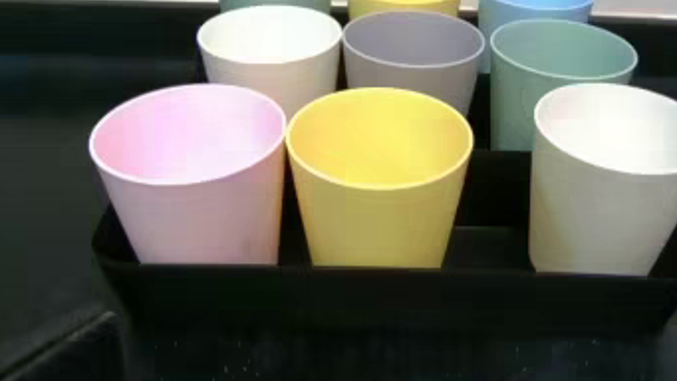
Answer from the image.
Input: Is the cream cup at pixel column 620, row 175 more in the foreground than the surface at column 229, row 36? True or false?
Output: True
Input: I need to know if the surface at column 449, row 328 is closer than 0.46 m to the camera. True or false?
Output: True
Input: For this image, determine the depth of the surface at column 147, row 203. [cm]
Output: About 24.5 cm
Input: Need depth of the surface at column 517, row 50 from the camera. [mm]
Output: About 351 mm
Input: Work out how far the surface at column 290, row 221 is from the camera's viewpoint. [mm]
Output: About 317 mm
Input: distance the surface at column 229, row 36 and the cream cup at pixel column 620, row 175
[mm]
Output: About 226 mm
